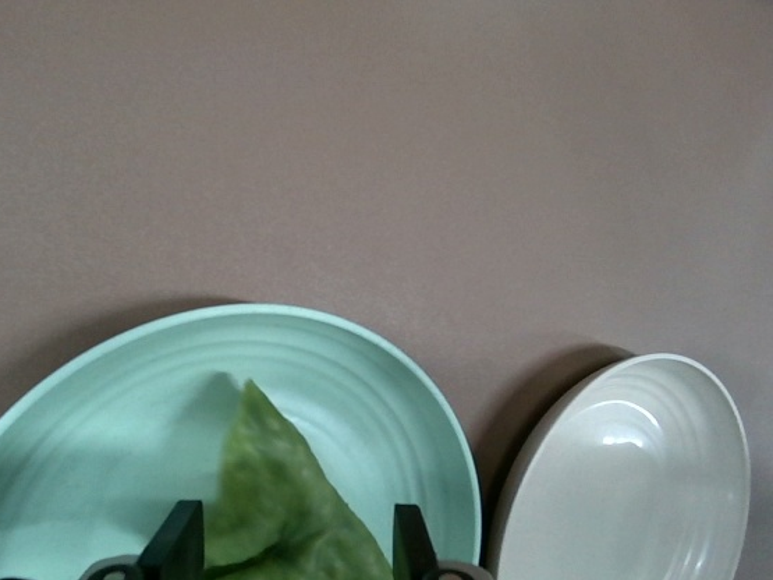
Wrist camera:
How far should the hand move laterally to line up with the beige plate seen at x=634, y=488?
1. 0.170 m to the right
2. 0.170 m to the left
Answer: 1.
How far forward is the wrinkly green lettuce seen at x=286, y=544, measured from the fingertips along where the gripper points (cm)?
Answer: 0.9 cm
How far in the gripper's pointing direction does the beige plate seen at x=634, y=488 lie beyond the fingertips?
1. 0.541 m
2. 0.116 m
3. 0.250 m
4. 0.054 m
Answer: 2.
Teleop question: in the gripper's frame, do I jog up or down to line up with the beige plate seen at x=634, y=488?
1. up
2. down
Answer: 2.
